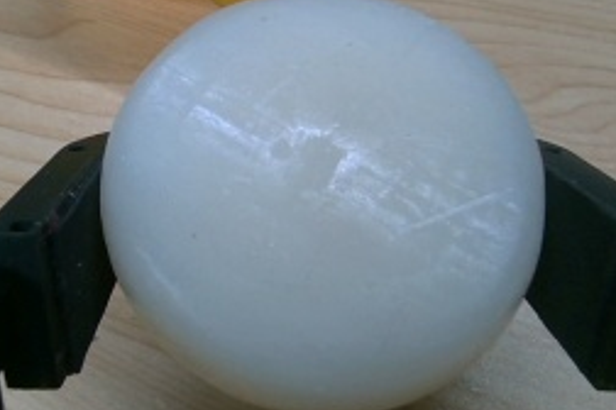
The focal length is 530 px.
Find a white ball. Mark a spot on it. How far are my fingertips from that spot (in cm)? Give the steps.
Where the fingertips would meet: pixel (305, 177), depth ≈ 11.2 cm
White ball: pixel (323, 186), depth ≈ 6.9 cm
Forward = object depth - fingertip depth = 6.9 - 11.2 = -4.3 cm
Right of the fingertips ≈ -0.1 cm
Down from the fingertips ≈ -0.1 cm
Distance = √(forward² + right² + down²) = √((-4.3)² + (-0.1)² + (-0.1)²) = 4.3 cm
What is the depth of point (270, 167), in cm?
7.1
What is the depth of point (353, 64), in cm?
7.5
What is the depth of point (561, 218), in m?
0.080
